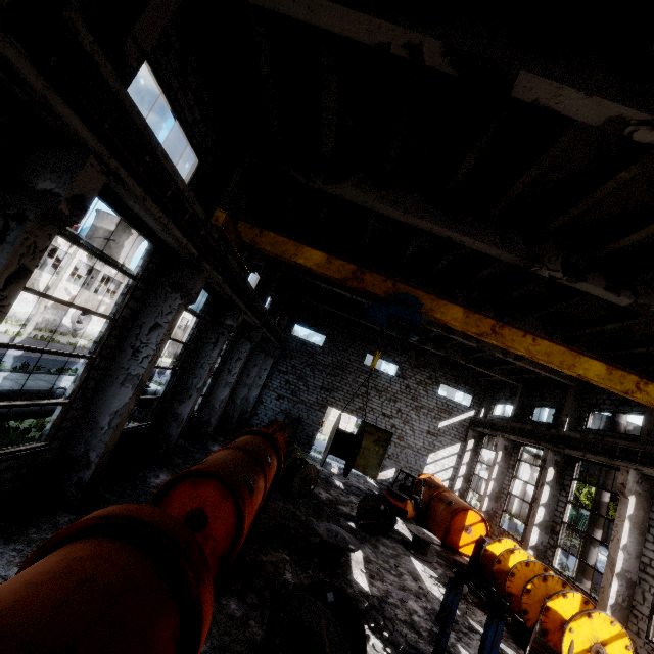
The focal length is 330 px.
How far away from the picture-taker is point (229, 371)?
668 inches

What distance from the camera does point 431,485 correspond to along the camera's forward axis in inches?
814

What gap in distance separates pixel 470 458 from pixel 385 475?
21.7 feet

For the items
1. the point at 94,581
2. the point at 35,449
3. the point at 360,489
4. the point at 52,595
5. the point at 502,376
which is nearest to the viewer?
the point at 52,595

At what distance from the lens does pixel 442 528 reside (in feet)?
55.0

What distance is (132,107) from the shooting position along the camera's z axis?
4.70 metres

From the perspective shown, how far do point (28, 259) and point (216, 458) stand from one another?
6190 mm

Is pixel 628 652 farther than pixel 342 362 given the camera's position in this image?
No

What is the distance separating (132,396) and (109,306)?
3917cm

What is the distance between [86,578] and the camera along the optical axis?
127 inches

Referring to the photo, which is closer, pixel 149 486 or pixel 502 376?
pixel 149 486

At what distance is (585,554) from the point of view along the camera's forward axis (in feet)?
48.8

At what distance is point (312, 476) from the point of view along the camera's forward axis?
48.8ft

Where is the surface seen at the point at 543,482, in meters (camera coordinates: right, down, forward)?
(10.87, 7.84, 16.45)

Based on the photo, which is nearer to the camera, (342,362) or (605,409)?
(605,409)

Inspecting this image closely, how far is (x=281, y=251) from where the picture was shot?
33.9ft

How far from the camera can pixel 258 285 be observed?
17344 millimetres

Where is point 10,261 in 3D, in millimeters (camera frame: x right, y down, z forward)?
(-3975, -828, 4109)

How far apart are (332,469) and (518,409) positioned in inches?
523

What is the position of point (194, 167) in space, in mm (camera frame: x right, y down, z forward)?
(-3437, -4153, 8492)

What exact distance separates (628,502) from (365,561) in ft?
33.0

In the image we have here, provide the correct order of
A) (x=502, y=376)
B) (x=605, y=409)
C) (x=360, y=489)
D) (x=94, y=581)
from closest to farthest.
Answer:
(x=94, y=581) < (x=605, y=409) < (x=360, y=489) < (x=502, y=376)

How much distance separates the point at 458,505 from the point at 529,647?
9337mm
